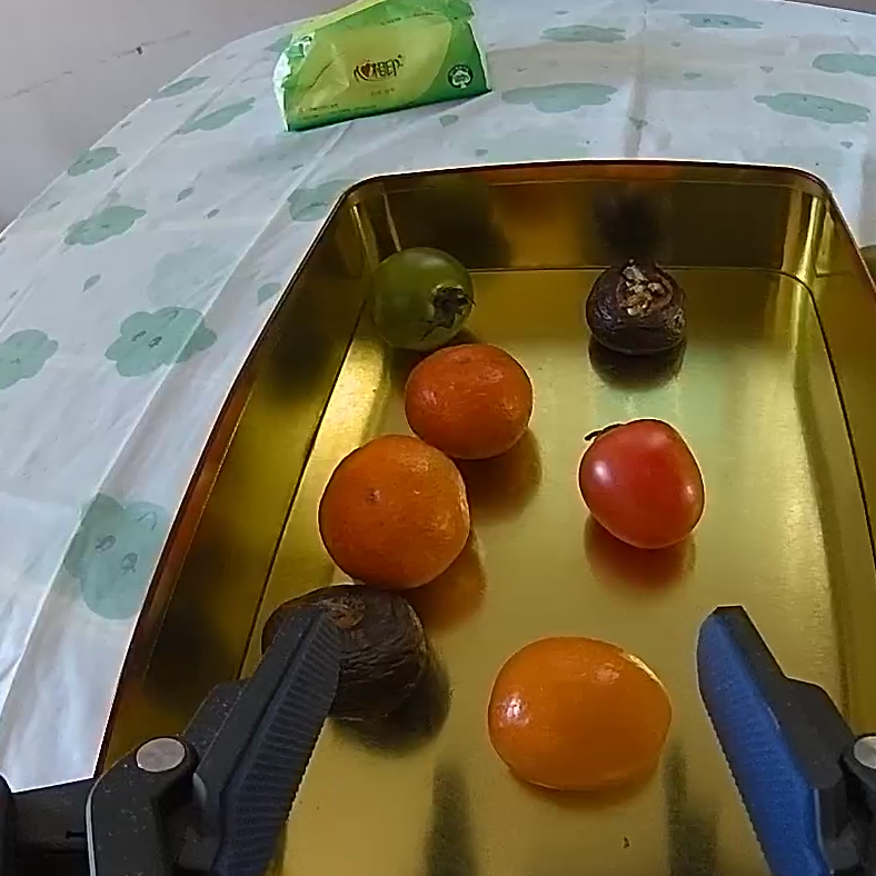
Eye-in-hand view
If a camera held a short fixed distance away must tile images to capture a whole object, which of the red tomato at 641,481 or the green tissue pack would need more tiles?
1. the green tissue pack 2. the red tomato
1
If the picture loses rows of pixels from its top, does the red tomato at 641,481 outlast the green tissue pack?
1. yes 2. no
1
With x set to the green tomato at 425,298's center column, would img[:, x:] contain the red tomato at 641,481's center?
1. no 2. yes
2
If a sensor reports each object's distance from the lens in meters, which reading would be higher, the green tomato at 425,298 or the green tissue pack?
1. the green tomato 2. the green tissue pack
2
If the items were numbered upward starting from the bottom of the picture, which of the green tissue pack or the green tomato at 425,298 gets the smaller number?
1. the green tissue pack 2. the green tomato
2
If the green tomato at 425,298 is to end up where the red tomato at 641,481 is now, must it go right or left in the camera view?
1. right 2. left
1
